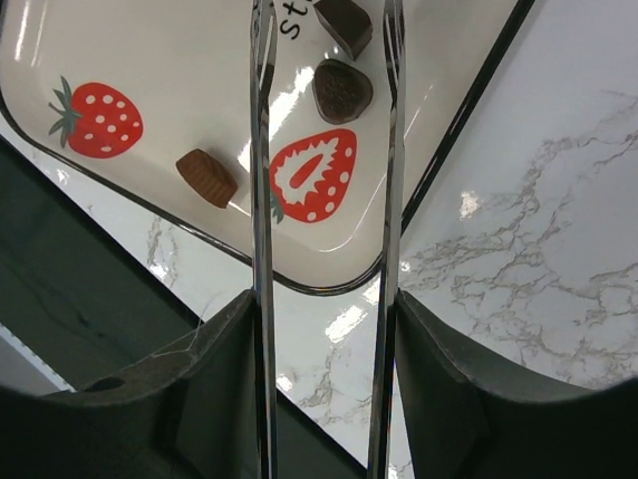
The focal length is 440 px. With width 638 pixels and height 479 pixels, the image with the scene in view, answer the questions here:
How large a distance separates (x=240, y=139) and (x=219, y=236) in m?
0.06

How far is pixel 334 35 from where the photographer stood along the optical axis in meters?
0.21

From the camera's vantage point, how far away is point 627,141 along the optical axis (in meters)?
0.21

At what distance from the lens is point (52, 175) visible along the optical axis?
295 millimetres

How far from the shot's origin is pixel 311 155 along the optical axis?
245 mm

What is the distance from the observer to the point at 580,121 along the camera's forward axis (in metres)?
0.21

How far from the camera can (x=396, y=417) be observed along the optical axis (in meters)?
0.28

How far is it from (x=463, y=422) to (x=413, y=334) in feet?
0.13

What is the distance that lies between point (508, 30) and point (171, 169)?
7.78 inches

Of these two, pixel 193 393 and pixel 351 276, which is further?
pixel 351 276

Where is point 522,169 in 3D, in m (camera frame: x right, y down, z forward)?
(0.106, -0.037, 0.224)

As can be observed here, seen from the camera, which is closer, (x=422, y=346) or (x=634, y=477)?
(x=634, y=477)

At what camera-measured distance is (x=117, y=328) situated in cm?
30.9

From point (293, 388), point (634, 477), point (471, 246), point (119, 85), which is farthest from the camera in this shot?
point (293, 388)

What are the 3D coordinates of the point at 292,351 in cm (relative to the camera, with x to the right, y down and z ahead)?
(-1.7, 7.3, 28.5)

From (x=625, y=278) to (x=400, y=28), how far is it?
175 mm

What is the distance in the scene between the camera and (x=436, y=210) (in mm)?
240

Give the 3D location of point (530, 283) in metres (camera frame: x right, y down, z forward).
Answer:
(0.117, 0.024, 0.238)

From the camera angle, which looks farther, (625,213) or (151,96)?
(151,96)

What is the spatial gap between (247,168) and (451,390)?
0.20 m

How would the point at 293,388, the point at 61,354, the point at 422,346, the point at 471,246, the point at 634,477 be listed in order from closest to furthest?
the point at 634,477
the point at 422,346
the point at 471,246
the point at 293,388
the point at 61,354

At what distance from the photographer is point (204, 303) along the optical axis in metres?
0.29

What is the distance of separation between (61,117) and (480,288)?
274mm
